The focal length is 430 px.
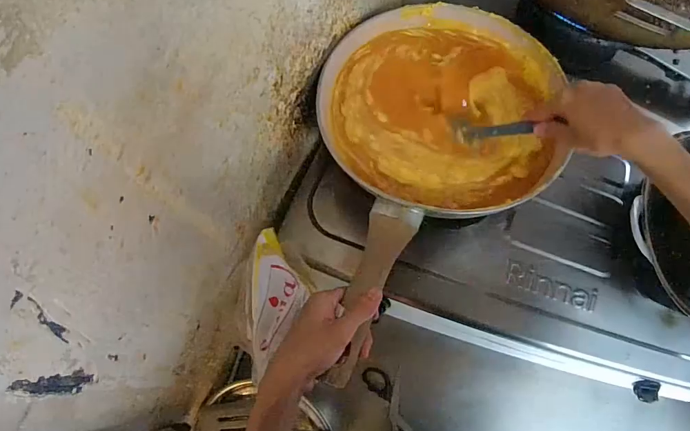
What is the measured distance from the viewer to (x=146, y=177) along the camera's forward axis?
0.279 metres

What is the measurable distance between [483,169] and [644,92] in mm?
555

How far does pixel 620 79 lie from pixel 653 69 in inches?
3.30

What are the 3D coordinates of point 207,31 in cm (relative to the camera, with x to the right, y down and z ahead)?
(-10.2, -12.7, 27.0)

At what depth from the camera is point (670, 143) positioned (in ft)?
0.856

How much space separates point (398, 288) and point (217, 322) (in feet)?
0.758

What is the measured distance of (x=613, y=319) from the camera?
463 mm

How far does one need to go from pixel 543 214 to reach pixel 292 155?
328 mm

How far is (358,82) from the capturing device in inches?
20.07

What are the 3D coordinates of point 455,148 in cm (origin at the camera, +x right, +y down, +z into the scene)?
(12.4, -7.7, 47.1)

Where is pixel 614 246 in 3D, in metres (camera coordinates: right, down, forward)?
(0.354, 0.042, 0.482)

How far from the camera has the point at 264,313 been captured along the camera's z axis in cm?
40.1

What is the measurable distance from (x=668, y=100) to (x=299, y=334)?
856 millimetres

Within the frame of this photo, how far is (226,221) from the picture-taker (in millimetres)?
425

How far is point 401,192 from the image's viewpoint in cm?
46.8

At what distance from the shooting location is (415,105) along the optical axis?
500 mm

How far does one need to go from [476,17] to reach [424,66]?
11.8cm

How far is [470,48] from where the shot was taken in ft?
1.731
